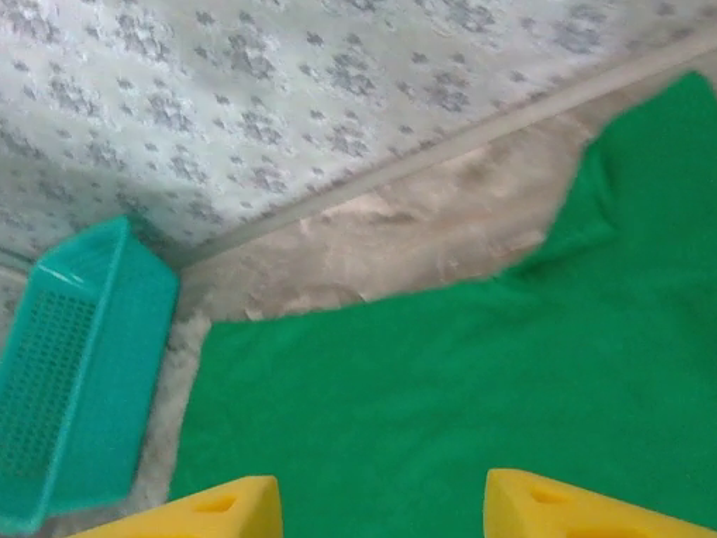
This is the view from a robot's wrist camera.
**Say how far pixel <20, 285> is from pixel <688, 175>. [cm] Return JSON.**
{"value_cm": 84}

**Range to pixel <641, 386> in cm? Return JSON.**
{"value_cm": 32}

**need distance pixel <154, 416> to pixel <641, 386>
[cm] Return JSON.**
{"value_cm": 53}

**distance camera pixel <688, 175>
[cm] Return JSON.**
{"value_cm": 35}

